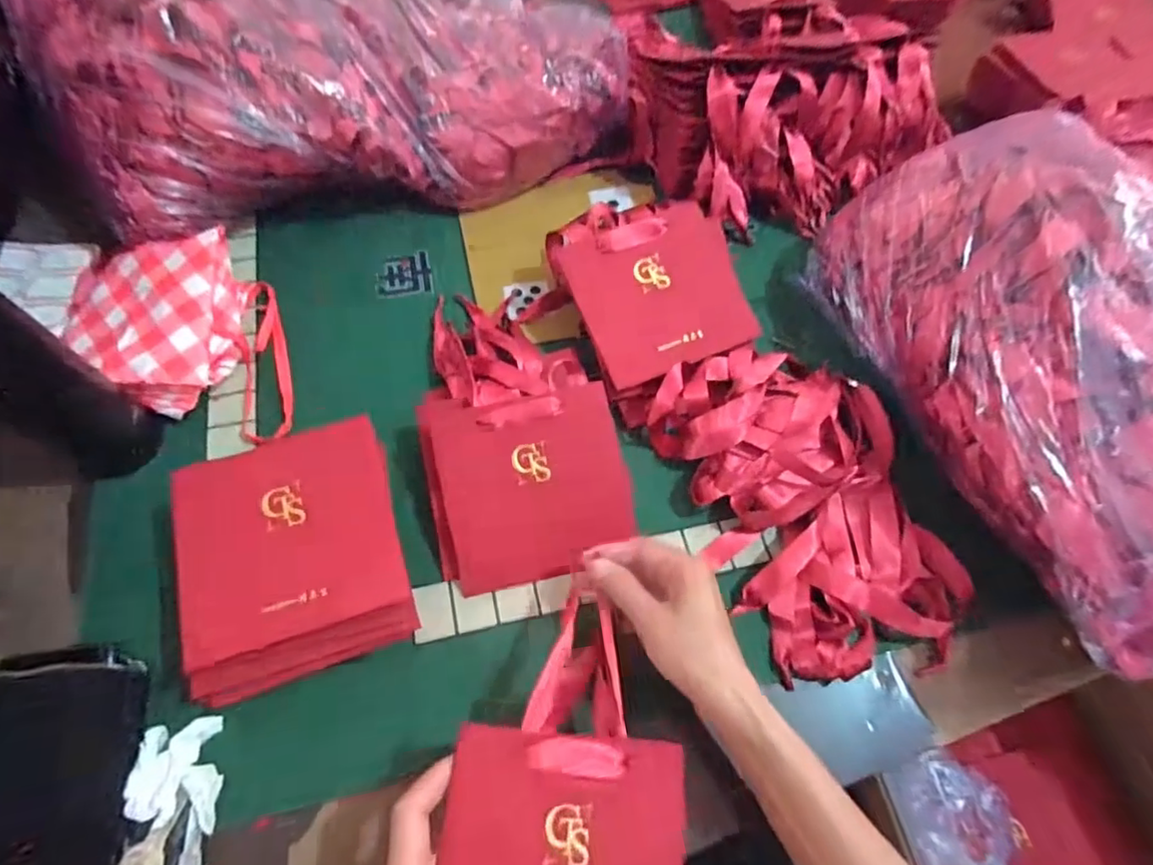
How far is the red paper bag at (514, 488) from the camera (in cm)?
46.0
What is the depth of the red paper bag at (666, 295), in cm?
53.2
